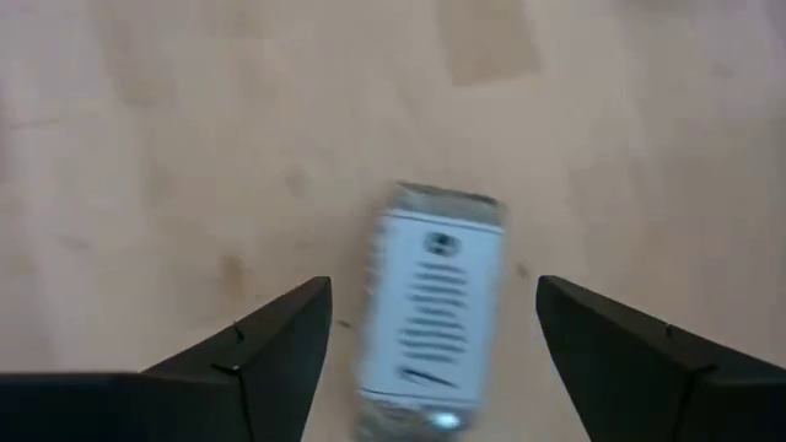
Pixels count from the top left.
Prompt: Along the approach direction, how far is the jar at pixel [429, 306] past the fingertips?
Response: About 2.3 centimetres.

